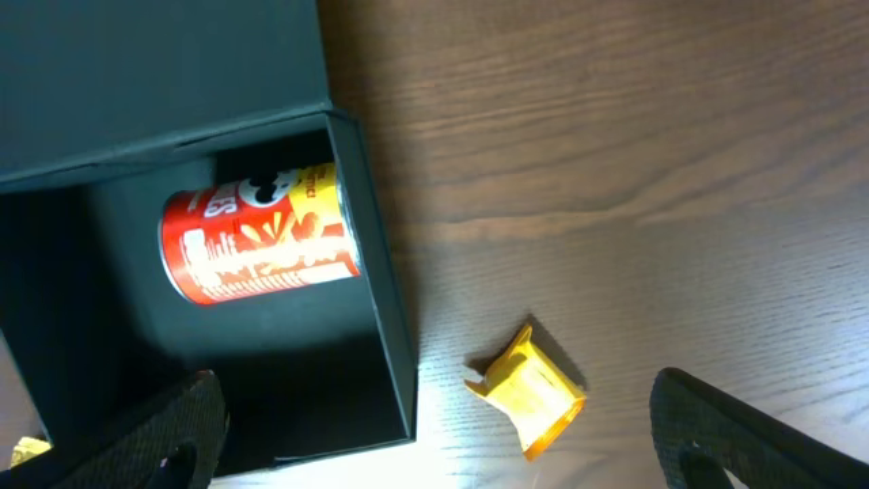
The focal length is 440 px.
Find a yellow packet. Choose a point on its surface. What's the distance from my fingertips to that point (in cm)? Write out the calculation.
Where the fingertips would meet: pixel (429, 404), depth: about 9.5 cm
Yellow packet: pixel (526, 387), depth: about 29.3 cm
Ahead = object depth - fingertip depth = 29.3 - 9.5 = 19.8 cm
Right of the fingertips: about 6.4 cm
Down from the fingertips: about 6.2 cm
Total distance = sqrt(ahead^2 + right^2 + down^2) = sqrt(19.8^2 + 6.4^2 + 6.2^2) = 21.7 cm
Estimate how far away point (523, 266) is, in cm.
30.4
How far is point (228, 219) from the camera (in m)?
0.23
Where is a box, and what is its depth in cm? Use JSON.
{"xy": [167, 101], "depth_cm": 21.1}
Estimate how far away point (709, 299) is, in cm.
31.1
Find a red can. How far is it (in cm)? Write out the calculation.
Pixel: (258, 239)
Edge pixels: (161, 255), (343, 218)
Apparent size = sqrt((343 - 161)^2 + (255 - 218)^2) = 186 px
Real size: about 9.7 cm
Depth = focal length * real size / apparent size = 440 * 9.7 / 186 = 22.9 cm
